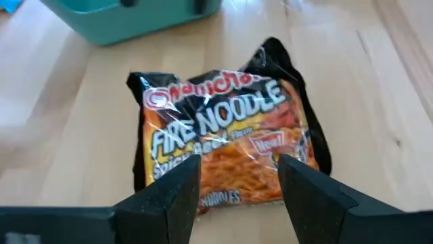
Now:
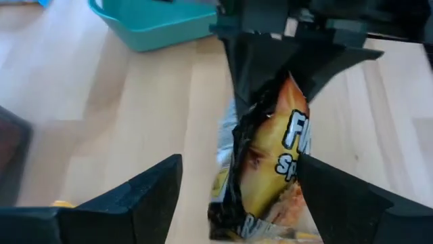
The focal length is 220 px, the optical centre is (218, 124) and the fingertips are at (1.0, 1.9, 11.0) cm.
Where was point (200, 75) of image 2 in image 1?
[173, 64]
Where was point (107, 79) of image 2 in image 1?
[64, 77]
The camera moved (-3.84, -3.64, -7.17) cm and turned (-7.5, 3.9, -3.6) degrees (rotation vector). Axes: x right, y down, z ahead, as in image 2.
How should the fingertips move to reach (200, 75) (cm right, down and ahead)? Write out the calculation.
In image 1: (173, 64)
Lens distortion: small
Without the rotation = (173, 64) rotated by (7.5, -3.9, 3.6) degrees = (160, 27)
Disparity in y = 27 - 75 = -48 px
Pixels from centre = 27 - 124 = -97 px
Depth = (focal length * move down - pixels from centre * move ahead) / disparity = (220 * (-3.64) - (-97) * (-7.17)) / (-48) = (-800.8 - 695.49) / (-48) = -1496.29 / (-48) = 31.2 cm
Right of the camera = (x - centre x) * depth / focal length = (200 - 218) * 31.2 / 220 = -2.6 cm
Down from the camera = (y - centre y) * depth / focal length = (75 - 124) * 31.2 / 220 = -6.9 cm
Offset = (right, down, depth) - fingertips = (-2.6, -6.9, 31.2) - (1.0, 1.9, 11.0) = (-3.6, -8.8, 20.2) cm
Between the fingers? no
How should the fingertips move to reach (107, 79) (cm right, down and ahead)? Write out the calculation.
In image 1: (64, 77)
Lens distortion: small
Without the rotation = (64, 77) rotated by (7.5, -3.9, 3.6) degrees = (38, 31)
Disparity in x = 38 - 107 = -69 px
Pixels from centre = 38 - 218 = -180 px
Depth = (focal length * move right - pixels from centre * move ahead) / disparity = (220 * (-3.84) - (-180) * (-7.17)) / (-69) = (-844.8 - 1290.6) / (-69) = -2135.4 / (-69) = 30.9 cm
Right of the camera = (x - centre x) * depth / focal length = (107 - 218) * 30.9 / 220 = -15.6 cm
Down from the camera = (y - centre y) * depth / focal length = (79 - 124) * 30.9 / 220 = -6.3 cm
Offset = (right, down, depth) - fingertips = (-15.6, -6.3, 30.9) - (1.0, 1.9, 11.0) = (-16.6, -8.2, 19.9) cm
Between the fingers? no
